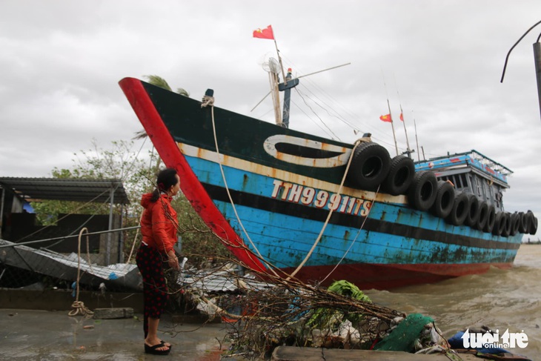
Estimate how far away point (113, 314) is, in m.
3.836
